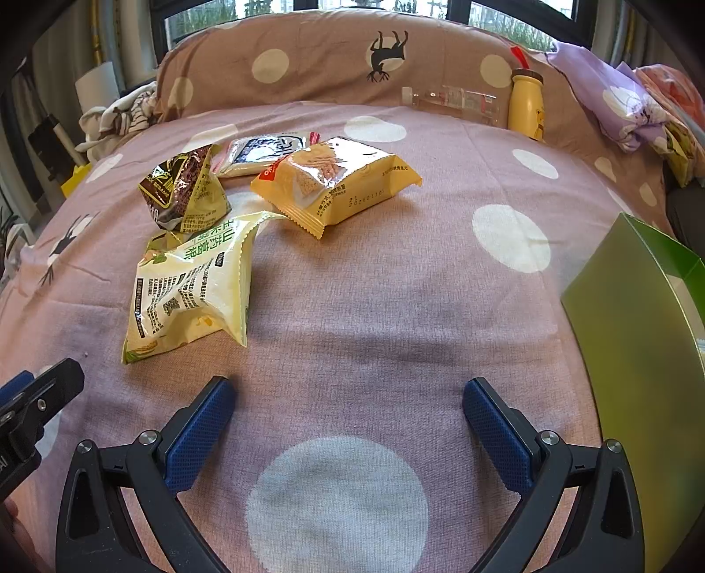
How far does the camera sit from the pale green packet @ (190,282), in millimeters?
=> 99 millimeters
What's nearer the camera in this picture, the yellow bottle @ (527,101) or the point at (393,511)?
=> the point at (393,511)
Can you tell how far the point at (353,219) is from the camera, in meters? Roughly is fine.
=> 0.16 meters
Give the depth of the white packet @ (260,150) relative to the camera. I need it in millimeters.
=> 198 millimeters
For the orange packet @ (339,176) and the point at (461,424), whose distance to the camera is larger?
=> the orange packet @ (339,176)
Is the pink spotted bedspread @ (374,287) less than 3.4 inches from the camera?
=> no
